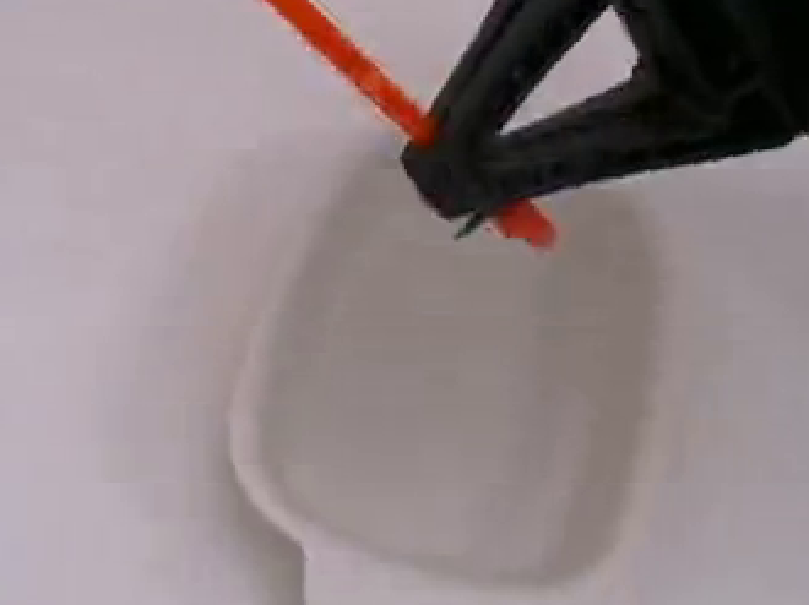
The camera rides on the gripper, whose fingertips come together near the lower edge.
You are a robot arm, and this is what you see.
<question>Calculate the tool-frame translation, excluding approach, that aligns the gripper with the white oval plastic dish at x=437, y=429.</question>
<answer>Left: 1 millimeter, down: 144 millimeters.</answer>
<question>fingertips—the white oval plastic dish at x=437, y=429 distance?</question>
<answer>267 millimeters.</answer>
